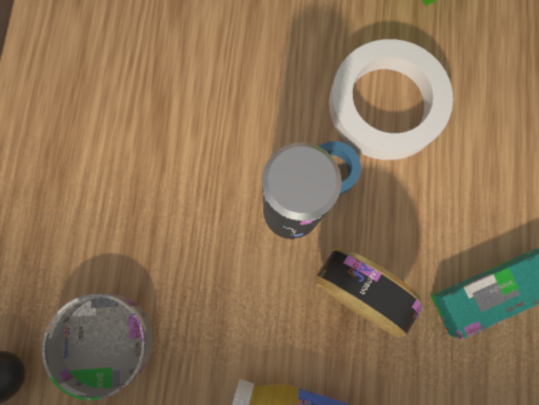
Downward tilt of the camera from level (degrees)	80
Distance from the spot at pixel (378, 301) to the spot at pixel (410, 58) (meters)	0.238
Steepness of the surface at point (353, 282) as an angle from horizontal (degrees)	28
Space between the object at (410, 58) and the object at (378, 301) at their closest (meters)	0.100
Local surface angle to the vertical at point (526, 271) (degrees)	90
